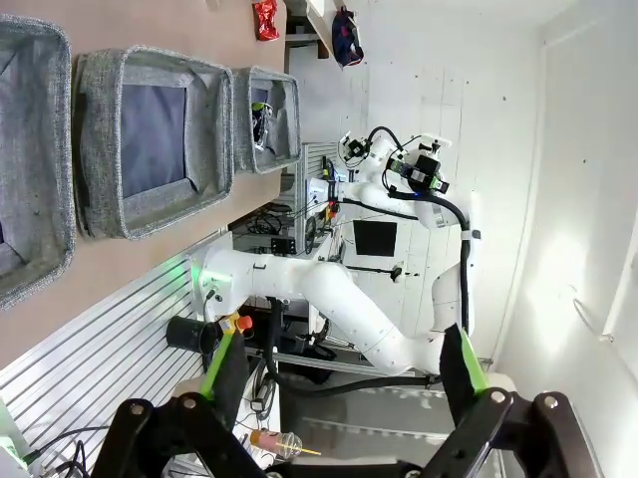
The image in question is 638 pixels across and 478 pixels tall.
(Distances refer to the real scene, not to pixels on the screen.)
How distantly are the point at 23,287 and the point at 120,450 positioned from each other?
0.246 m

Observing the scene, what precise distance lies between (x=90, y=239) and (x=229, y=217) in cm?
40.7

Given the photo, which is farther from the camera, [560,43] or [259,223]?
[560,43]

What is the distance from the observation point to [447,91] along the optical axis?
320.3 cm

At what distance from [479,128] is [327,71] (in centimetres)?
165.4

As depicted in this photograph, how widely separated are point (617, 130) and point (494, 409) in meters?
2.694

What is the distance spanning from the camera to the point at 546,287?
2711 millimetres

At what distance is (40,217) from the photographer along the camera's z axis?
28.0 cm

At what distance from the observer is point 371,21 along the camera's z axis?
10.531 ft

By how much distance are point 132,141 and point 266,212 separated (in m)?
1.762

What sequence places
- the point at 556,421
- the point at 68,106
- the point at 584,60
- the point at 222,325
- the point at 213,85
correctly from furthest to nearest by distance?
the point at 584,60, the point at 222,325, the point at 213,85, the point at 68,106, the point at 556,421

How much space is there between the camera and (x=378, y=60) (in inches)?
130.06

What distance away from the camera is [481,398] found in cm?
9.2

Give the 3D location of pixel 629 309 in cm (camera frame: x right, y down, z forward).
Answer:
(183.2, 38.7, 157.1)

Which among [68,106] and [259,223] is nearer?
[68,106]

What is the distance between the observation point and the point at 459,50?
305.9 centimetres

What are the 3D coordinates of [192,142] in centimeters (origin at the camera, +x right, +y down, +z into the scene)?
(-22.1, -17.3, 57.6)

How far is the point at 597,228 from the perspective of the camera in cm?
201.2

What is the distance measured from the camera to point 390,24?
10.396 feet

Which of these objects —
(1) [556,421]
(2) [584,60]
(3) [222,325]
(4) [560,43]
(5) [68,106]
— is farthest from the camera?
(4) [560,43]

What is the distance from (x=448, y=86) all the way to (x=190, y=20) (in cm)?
326.7

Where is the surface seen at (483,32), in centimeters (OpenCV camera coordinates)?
(161.8, -212.3, 293.5)

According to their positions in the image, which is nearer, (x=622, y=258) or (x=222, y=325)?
(x=222, y=325)
